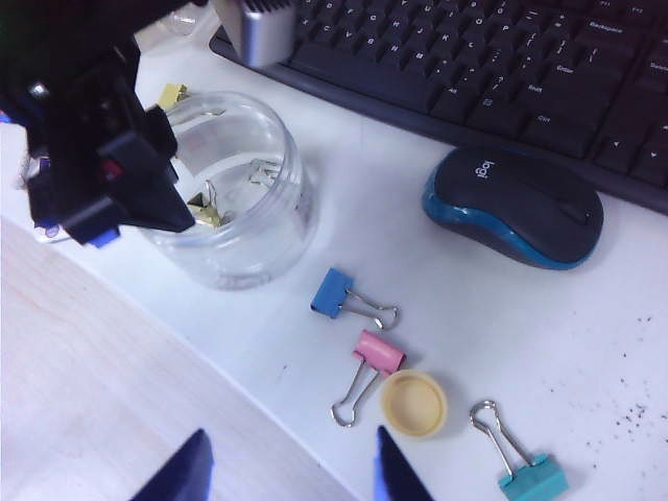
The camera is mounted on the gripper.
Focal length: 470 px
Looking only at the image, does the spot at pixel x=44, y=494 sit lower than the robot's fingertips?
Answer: Yes.
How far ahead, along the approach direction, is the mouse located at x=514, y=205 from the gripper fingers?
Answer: 16.4 cm.
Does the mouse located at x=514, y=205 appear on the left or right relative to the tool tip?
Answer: Right.
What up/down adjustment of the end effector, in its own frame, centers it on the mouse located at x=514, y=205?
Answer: 2.9 cm down.
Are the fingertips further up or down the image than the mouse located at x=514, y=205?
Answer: Down.
